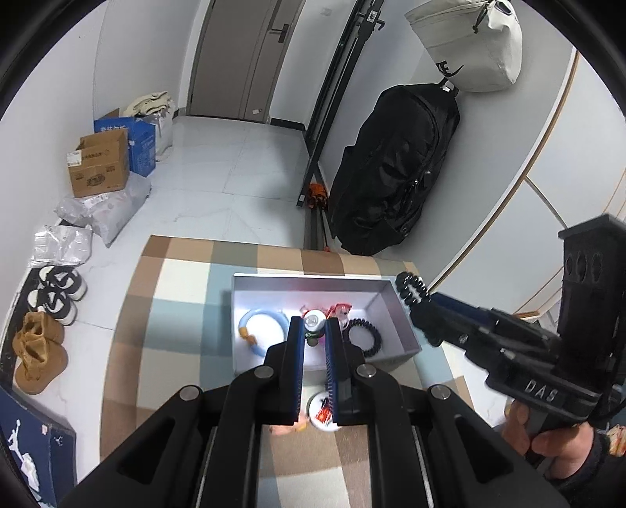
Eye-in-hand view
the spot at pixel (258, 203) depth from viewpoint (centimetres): 113
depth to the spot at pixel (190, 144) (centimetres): 138
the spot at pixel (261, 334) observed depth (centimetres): 25
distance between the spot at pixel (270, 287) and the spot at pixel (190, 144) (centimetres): 165
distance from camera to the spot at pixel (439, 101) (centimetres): 36
